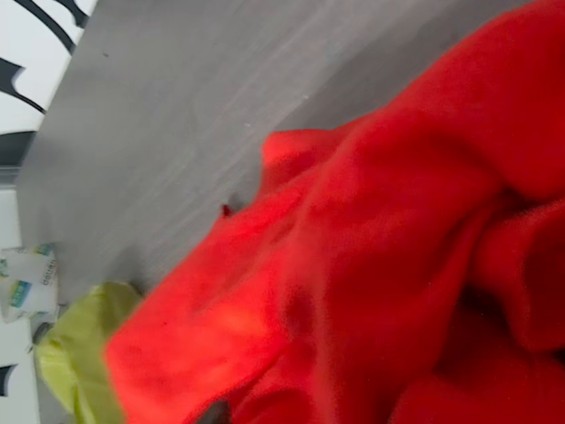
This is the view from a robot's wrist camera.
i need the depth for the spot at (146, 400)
6.4 inches
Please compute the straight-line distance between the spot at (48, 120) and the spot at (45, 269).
7.0 inches
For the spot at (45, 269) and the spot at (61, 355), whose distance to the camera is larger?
the spot at (45, 269)
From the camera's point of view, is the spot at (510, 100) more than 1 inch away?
yep
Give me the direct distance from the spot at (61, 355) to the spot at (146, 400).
9.6 inches
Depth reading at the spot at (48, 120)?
25.5 inches
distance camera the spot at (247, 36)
10.2 inches
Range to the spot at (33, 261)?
24.9 inches
